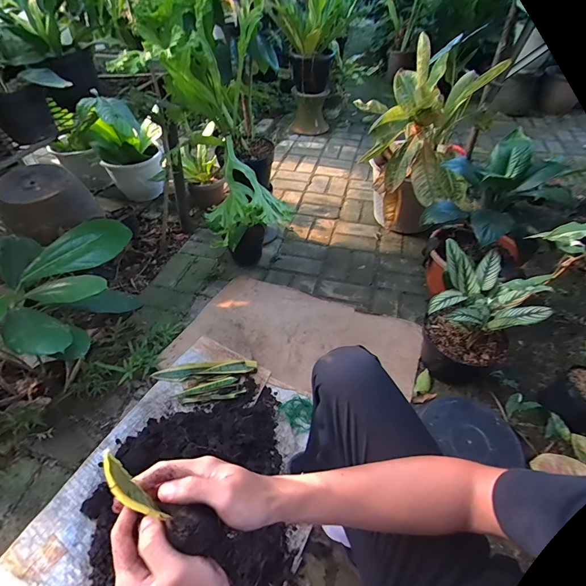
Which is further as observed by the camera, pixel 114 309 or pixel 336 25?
pixel 336 25

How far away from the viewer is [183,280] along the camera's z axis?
51.13 inches

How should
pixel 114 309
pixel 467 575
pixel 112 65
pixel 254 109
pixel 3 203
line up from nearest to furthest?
pixel 467 575 → pixel 112 65 → pixel 114 309 → pixel 3 203 → pixel 254 109

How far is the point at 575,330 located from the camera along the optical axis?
1.13 metres

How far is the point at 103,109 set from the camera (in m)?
0.69

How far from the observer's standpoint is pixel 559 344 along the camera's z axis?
1.09 m

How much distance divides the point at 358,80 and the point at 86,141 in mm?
1887

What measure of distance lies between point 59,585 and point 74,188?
115.2 cm

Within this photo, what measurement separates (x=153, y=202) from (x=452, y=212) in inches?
53.82

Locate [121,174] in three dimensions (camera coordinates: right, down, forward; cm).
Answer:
(-81.0, -56.3, 158.4)

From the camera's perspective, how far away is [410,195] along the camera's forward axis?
4.263 ft

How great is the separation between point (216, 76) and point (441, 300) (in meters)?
0.89

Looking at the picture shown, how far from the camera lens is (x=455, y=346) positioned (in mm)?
907

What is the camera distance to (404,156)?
131.6 cm

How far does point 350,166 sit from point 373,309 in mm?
1128

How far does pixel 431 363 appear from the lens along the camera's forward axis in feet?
3.25

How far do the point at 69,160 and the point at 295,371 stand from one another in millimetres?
1558

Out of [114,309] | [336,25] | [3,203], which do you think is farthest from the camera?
[336,25]

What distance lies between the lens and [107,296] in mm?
944

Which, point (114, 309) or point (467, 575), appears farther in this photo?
point (114, 309)

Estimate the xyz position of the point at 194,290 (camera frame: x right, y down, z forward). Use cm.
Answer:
(-36.9, -1.0, 125.3)

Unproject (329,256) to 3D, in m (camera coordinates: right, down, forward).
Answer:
(0.152, -0.154, 1.407)

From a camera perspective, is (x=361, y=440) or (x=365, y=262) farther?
(x=365, y=262)
